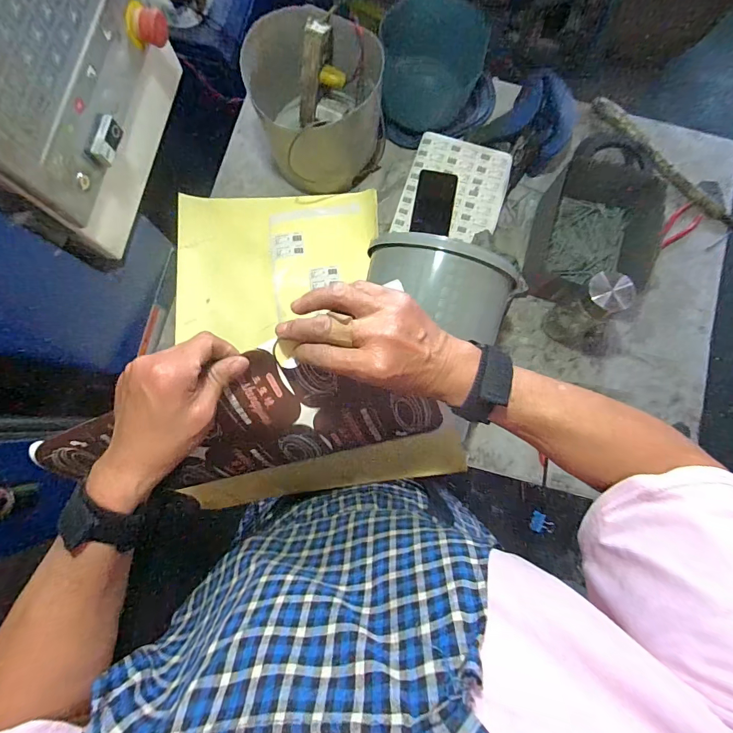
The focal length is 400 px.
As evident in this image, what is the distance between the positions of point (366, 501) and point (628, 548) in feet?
0.81

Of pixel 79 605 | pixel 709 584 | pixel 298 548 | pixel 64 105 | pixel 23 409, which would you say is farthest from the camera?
pixel 23 409

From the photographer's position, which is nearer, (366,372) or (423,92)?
(366,372)

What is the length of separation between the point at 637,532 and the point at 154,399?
1.048 ft

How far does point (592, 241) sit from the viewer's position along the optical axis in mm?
778

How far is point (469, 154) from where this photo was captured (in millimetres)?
777

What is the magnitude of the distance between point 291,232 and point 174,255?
0.22 m

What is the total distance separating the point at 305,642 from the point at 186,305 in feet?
2.17

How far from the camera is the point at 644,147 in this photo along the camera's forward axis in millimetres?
813

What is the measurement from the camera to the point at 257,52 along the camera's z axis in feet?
2.10

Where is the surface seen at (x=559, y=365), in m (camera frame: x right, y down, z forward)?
(0.379, -0.002, 0.780)

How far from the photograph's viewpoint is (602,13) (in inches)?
50.96

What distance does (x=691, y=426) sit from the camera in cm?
78.5

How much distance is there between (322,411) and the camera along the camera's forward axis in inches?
13.43

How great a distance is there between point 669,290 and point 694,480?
0.70 meters

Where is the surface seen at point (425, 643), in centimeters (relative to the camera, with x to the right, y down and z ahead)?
(3.2, 14.8, 21.3)

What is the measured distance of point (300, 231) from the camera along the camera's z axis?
2.517 feet

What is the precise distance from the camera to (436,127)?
806 millimetres

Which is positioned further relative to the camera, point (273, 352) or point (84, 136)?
point (84, 136)

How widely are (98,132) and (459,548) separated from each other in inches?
23.15

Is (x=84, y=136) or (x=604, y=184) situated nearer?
(x=84, y=136)

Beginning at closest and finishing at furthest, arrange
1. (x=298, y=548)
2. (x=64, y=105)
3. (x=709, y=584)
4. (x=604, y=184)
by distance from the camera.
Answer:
(x=709, y=584) < (x=298, y=548) < (x=64, y=105) < (x=604, y=184)

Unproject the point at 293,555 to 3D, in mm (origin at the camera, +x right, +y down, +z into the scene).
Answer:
(-60, 155, 327)
